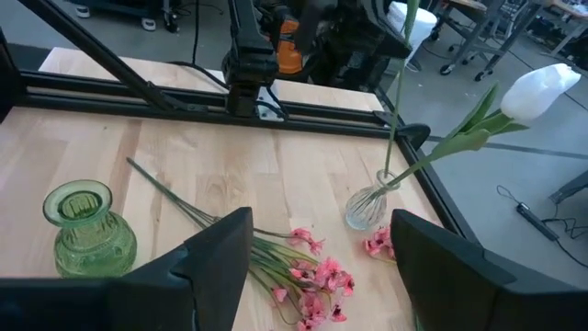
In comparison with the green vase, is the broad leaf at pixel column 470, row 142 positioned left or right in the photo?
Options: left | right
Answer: right
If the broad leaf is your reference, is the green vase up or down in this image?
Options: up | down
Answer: down
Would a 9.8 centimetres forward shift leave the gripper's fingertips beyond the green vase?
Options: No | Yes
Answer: No
